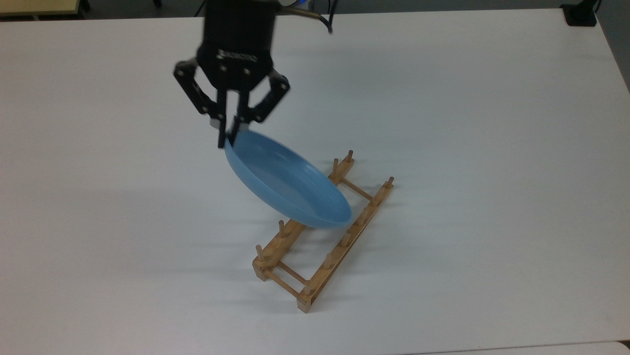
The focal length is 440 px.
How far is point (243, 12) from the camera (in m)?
0.426
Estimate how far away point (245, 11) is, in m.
0.426
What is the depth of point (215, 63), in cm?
47.0
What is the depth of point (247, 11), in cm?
42.7
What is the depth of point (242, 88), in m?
0.482
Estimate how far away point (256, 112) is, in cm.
50.4
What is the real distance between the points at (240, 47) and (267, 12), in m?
0.044
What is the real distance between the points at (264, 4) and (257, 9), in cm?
1.2
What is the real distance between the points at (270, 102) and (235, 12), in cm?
10.9
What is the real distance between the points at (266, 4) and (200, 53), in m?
0.087
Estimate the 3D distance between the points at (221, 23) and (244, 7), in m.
0.028
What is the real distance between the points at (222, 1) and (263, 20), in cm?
4.3
